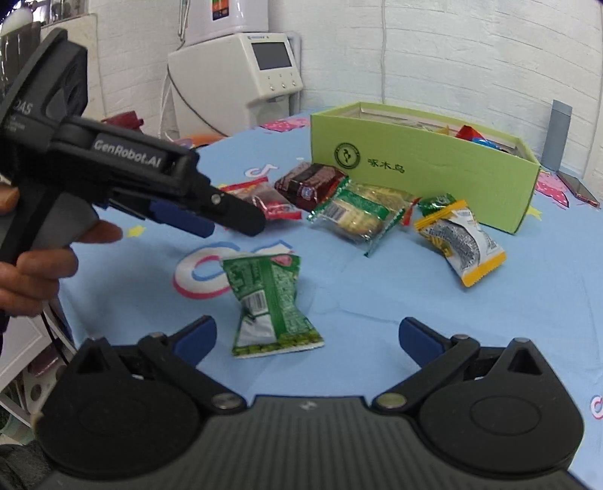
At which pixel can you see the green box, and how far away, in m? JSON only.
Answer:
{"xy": [432, 173], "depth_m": 0.292}

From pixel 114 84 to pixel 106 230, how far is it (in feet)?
3.337

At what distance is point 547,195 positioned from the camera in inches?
14.59

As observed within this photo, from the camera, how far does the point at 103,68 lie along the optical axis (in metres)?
0.635

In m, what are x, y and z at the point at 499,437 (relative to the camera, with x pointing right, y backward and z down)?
(0.038, -0.037, 0.037)

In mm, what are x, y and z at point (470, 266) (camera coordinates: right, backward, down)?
(132, -207, 13)

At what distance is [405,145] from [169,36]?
1142mm

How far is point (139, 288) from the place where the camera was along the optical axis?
8.75 inches

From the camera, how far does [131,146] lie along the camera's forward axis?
9.6cm

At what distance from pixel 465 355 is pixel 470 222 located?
199mm

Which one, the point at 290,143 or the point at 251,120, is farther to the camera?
the point at 251,120

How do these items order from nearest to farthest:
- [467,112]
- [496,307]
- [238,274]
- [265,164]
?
[238,274] → [496,307] → [265,164] → [467,112]

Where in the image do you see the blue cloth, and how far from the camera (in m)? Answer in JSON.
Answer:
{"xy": [377, 301], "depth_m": 0.208}

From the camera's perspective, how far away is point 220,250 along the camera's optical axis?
26.4 centimetres

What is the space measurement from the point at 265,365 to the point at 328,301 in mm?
69

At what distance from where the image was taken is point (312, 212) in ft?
0.941

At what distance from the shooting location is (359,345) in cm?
17.9

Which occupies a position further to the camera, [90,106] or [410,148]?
[90,106]

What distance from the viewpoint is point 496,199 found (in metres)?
0.263
